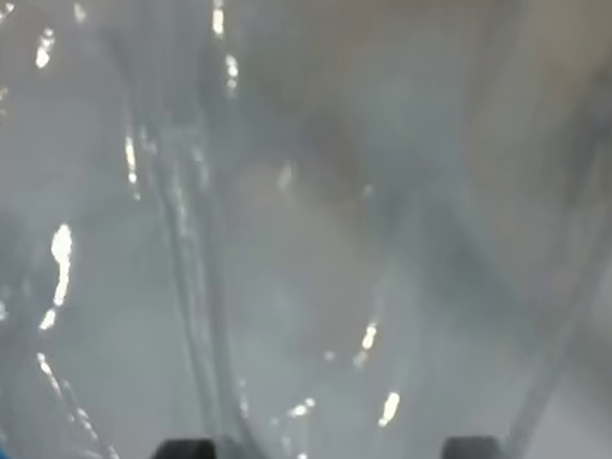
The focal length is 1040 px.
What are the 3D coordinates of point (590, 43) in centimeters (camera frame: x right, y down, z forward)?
(3.7, -2.4, 13.7)

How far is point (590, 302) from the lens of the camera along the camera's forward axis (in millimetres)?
140

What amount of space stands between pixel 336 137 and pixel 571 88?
0.149 ft

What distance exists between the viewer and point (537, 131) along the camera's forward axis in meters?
0.144

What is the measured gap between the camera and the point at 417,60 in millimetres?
159

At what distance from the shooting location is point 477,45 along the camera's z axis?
0.493ft

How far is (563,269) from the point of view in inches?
5.62

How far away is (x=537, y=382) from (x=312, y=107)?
0.198 feet

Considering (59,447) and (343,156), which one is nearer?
(343,156)

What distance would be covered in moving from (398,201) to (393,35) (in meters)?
0.026

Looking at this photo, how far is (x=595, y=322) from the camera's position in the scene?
0.140 metres

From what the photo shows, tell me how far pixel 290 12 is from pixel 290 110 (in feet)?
0.054

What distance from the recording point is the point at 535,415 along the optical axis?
0.148 meters

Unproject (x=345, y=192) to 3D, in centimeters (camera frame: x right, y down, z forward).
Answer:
(0.7, -0.6, 17.4)

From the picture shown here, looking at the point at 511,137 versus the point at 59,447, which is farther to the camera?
the point at 59,447

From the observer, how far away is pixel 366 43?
166mm

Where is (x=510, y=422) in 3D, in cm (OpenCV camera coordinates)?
(3.0, 2.8, 15.2)

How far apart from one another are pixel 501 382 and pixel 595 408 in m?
0.016

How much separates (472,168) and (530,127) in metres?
0.012

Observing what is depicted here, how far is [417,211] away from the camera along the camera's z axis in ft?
0.532

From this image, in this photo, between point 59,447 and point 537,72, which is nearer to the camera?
point 537,72
